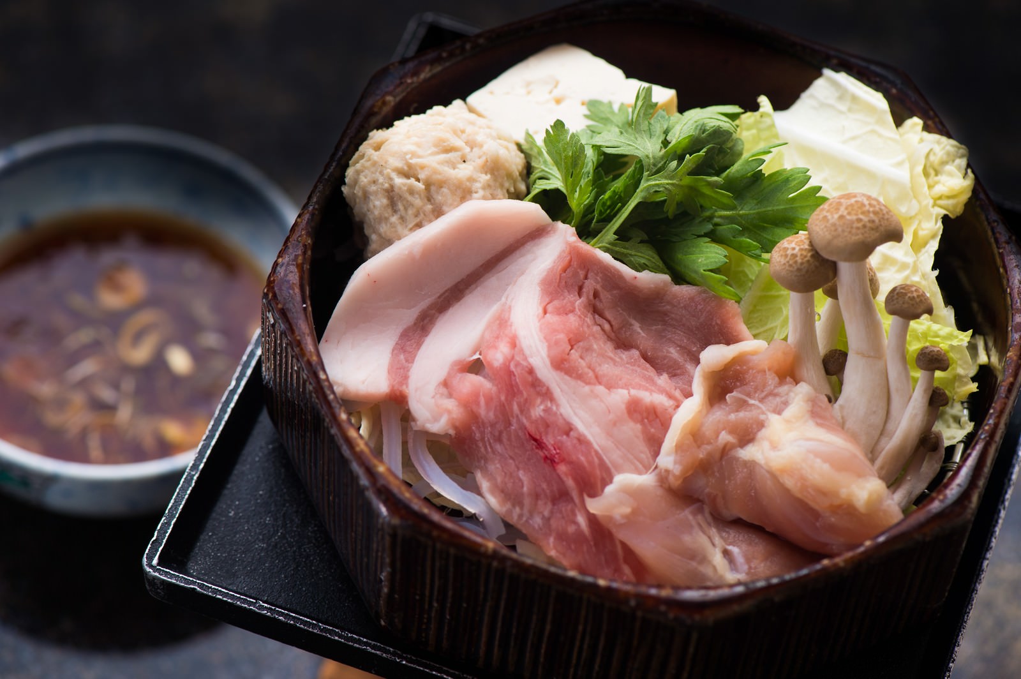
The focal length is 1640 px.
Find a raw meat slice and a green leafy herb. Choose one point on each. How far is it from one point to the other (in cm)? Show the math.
Raw meat slice: pixel (529, 364), depth ≈ 41.6 cm
Green leafy herb: pixel (669, 189), depth ≈ 43.9 cm
Difference across the image ≈ 6.0 cm
Depth difference = 43.9 − 41.6 = 2.3 cm
Straight-line distance = √(difference across the image² + depth difference²) = √(6.0² + 2.3²) = 6.4 cm
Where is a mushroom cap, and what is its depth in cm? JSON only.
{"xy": [852, 227], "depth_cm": 39.2}
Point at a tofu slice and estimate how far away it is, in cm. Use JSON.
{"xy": [558, 91], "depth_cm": 48.3}
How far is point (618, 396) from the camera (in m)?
0.416
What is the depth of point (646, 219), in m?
0.448
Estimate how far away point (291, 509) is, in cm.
46.0
